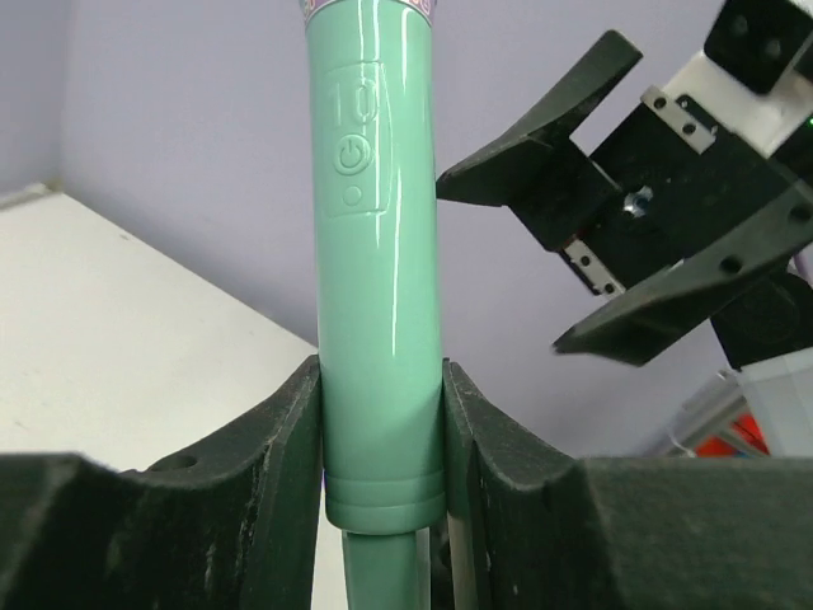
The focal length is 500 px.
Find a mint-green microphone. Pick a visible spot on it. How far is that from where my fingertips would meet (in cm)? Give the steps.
Where the fingertips would meet: pixel (388, 373), depth ≈ 14.9 cm
Mint-green microphone: pixel (369, 45), depth ≈ 12.2 cm
Forward = object depth - fingertip depth = 12.2 - 14.9 = -2.7 cm
Right of the fingertips ≈ -0.4 cm
Down from the fingertips ≈ -8.4 cm
Distance = √(forward² + right² + down²) = √((-2.7)² + (-0.4)² + (-8.4)²) = 8.8 cm
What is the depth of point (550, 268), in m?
0.68
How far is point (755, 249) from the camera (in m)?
0.20
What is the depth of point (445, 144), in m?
0.63
